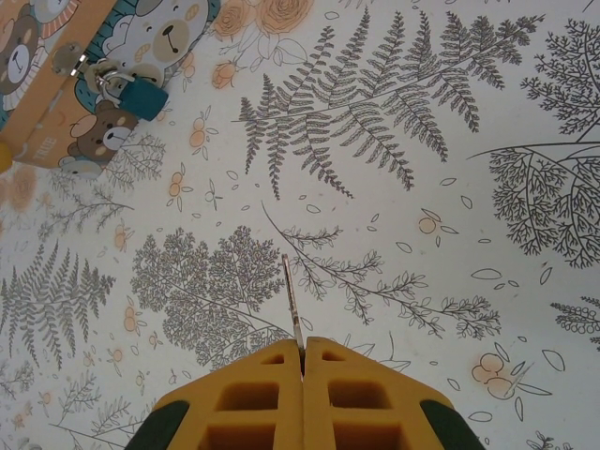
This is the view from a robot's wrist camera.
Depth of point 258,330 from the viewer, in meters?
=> roughly 0.203m
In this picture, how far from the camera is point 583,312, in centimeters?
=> roughly 13.8cm
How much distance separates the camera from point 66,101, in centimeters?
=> roughly 22.6cm
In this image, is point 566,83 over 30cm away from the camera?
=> no
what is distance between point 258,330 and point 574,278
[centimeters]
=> roughly 14.7cm
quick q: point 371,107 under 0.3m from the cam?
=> yes
